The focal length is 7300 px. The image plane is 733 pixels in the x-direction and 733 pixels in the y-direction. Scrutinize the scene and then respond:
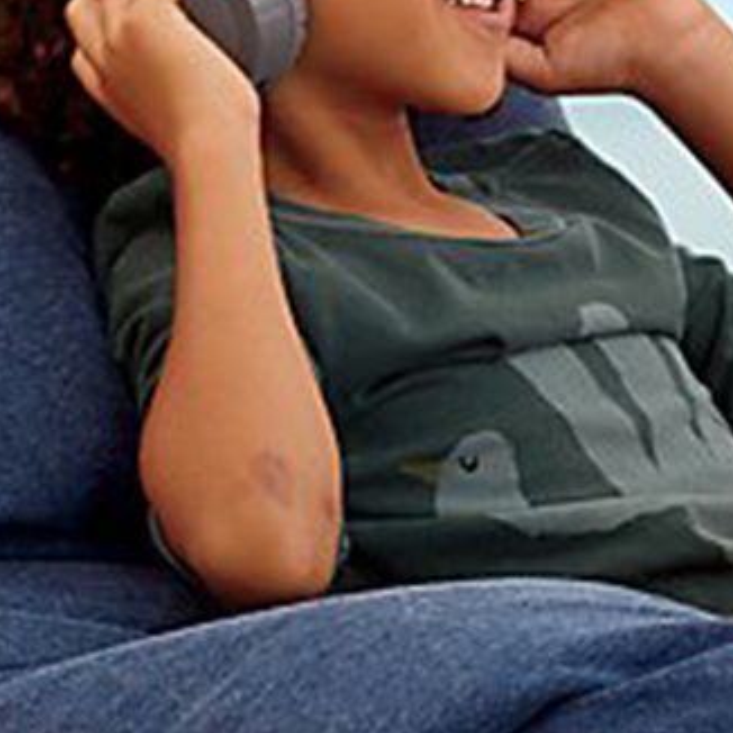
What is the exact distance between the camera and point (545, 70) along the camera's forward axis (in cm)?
315

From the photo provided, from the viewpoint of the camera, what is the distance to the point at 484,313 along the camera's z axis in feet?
9.21

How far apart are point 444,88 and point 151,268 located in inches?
7.1

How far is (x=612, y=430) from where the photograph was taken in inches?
111

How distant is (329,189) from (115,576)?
23 centimetres

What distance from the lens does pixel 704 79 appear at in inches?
123

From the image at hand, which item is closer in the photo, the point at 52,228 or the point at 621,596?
the point at 621,596

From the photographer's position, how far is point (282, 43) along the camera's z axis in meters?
2.81

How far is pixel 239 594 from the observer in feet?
8.71

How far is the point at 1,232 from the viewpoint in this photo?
2784mm

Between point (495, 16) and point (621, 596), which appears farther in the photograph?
point (495, 16)

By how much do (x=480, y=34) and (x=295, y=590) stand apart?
33 centimetres

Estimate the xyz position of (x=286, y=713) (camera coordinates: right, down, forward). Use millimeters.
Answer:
(-25, 109, 2292)

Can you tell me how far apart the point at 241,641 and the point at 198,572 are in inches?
11.4

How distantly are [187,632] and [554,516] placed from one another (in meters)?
0.36

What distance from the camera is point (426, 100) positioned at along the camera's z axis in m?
2.88

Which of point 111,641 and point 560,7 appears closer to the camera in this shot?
point 111,641

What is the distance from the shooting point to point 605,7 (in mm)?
3150

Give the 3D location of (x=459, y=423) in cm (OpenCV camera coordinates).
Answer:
(4, 2, 278)

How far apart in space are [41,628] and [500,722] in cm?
38

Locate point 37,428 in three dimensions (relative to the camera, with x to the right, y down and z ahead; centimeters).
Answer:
(-12, 2, 274)
